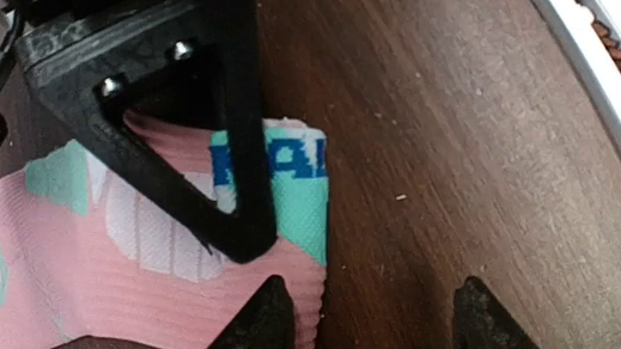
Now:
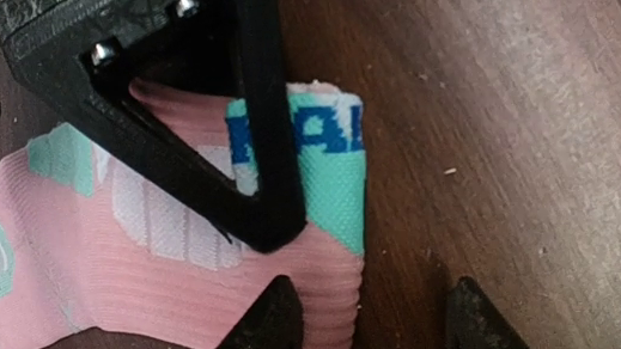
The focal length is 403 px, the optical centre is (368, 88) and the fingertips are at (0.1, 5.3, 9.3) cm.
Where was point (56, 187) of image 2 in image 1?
[52, 206]
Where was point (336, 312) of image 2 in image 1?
[303, 316]
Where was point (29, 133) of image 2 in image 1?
[26, 156]
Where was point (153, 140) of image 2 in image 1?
[150, 161]
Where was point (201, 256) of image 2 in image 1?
[185, 269]
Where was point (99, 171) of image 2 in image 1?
[94, 192]
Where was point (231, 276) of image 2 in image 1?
[210, 286]
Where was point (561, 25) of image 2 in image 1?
[502, 68]
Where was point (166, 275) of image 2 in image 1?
[154, 286]
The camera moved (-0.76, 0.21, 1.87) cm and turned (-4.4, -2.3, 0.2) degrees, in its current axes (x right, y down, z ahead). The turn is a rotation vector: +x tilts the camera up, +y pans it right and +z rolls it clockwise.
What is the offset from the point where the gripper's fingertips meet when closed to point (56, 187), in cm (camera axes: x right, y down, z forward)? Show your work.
Same point in image 1: (52, 206)
Lens distortion: too large to triangulate
Estimated depth ≈ 12.5 cm
Right of the camera ≈ -12.5 cm
Down from the camera ≈ 4.0 cm
From the fingertips = (right, down, depth) - fingertips = (-12.5, 4.0, 12.5) - (0.1, 5.3, 9.3) = (-12.6, -1.3, 3.2) cm
If I closed now, would that point be between the fingertips? no
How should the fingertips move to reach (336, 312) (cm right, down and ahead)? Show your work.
Same point in image 1: (303, 316)
Lens distortion: too large to triangulate
Estimated depth ≈ 10.2 cm
Right of the camera ≈ -0.9 cm
Down from the camera ≈ 6.4 cm
From the fingertips = (right, down, depth) - fingertips = (-0.9, 6.4, 10.2) - (0.1, 5.3, 9.3) = (-1.0, 1.1, 0.9) cm
If I closed now, would that point be between the fingertips? maybe
